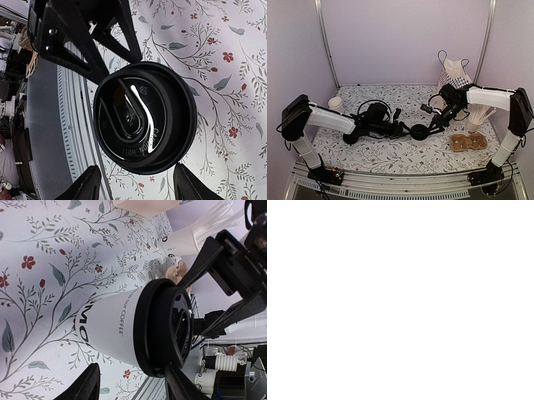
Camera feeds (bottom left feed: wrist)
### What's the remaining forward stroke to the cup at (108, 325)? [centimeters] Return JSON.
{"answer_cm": 3.1}

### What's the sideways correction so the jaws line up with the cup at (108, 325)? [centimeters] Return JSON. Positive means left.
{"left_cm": 2.0}

